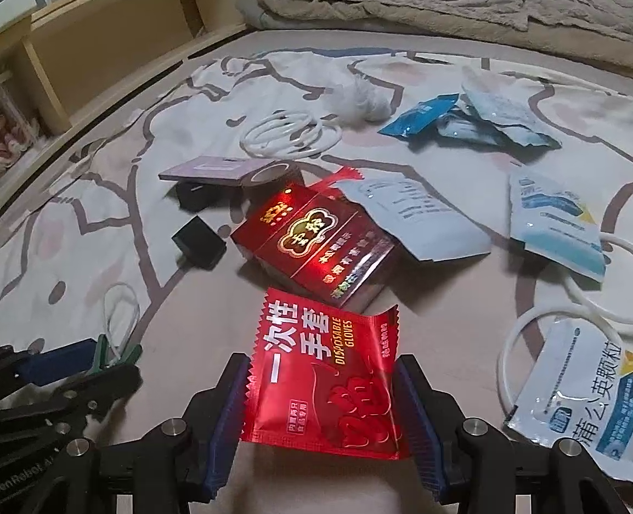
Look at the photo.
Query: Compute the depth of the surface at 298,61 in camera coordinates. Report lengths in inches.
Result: The depth is 17.9in.
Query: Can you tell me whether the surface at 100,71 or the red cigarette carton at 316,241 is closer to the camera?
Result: That would be the red cigarette carton at 316,241.
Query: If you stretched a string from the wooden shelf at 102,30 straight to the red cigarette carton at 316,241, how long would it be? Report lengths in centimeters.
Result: 101.5cm or so.
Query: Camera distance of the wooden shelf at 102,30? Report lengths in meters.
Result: About 0.662m.
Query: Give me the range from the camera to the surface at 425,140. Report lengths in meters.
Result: Depth: 0.278m.
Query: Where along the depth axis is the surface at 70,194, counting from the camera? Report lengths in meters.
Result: Its depth is about 0.333m.
